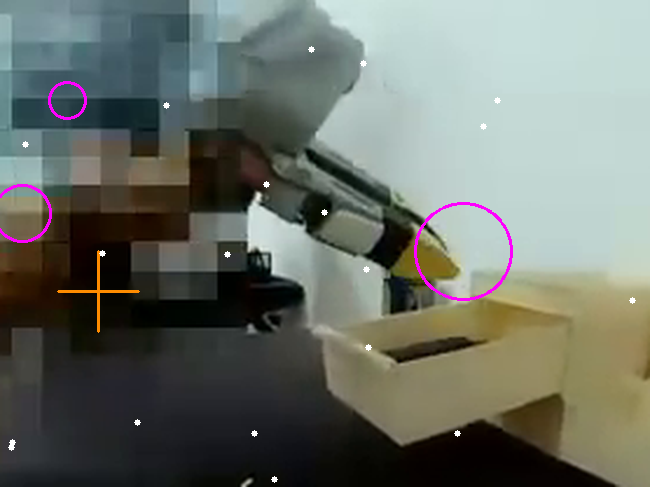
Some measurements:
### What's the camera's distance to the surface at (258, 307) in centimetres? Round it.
156 cm

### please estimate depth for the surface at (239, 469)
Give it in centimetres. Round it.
35 cm

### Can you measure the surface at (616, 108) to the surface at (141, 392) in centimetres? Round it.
66 cm

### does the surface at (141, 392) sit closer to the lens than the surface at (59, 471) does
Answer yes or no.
no

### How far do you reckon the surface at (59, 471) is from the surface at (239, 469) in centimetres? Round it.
16 cm

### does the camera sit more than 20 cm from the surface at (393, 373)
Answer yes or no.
yes

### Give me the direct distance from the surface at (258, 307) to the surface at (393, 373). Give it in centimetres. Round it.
129 cm

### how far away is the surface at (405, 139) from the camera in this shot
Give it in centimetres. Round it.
101 cm

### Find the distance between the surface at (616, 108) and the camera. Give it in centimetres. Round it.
52 cm

